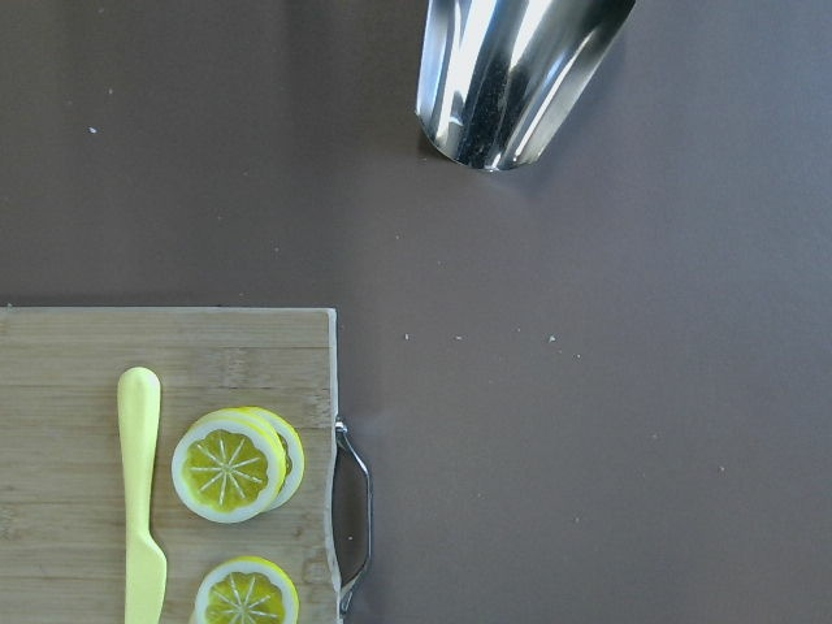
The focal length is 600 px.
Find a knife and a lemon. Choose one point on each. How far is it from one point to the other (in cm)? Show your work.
Knife: at (139, 393), depth ≈ 32.1 cm
Lemon: at (247, 590), depth ≈ 33.2 cm
Offset across the image ≈ 12.4 cm
Depth offset = 33.2 − 32.1 = 1.1 cm
Total distance = √(offset across the image² + depth offset²) = √(12.4² + 1.1²) = 12.4 cm
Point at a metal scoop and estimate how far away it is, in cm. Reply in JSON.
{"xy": [507, 64], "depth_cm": 30.2}
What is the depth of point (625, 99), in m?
0.324
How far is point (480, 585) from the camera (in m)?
0.353
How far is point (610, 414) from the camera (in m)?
0.342
